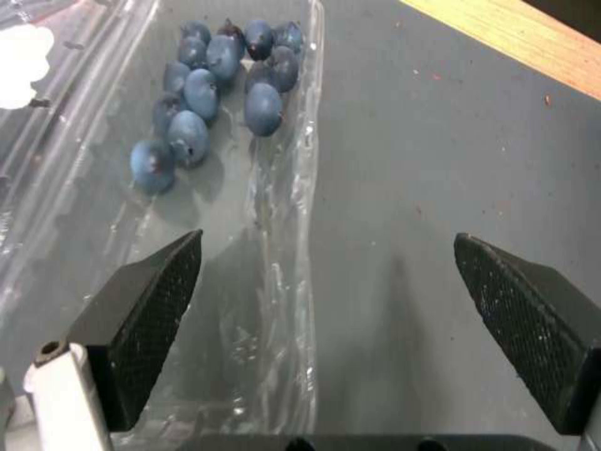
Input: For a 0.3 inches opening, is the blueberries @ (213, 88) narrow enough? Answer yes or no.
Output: no
